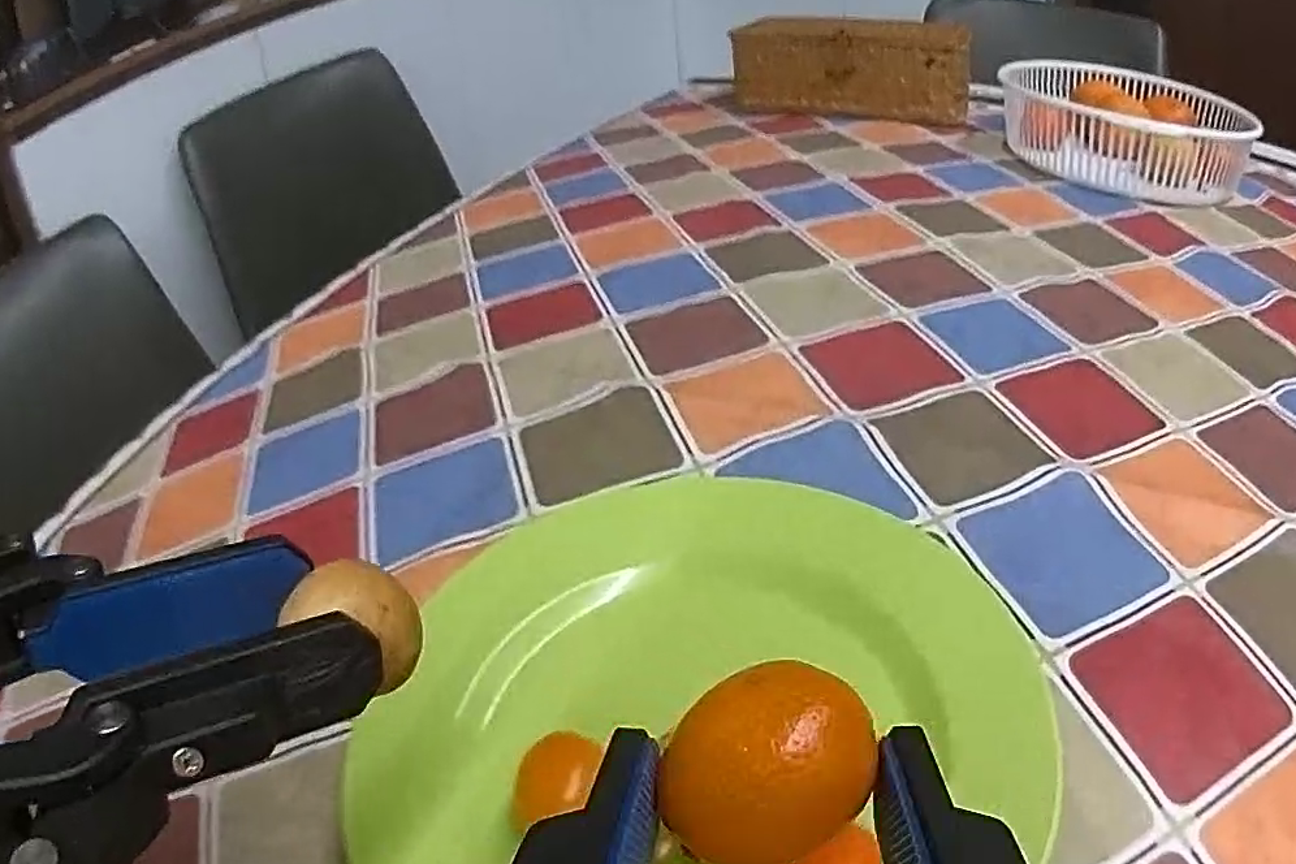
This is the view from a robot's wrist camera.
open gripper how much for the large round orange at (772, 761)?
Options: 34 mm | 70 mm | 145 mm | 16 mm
34 mm
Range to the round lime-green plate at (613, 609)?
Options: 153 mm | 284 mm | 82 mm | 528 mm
284 mm
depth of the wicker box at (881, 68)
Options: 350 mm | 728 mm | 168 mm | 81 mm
728 mm
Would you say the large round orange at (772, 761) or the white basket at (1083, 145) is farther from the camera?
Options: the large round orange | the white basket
the white basket
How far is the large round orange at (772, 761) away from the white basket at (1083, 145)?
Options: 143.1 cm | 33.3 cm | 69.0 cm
69.0 cm
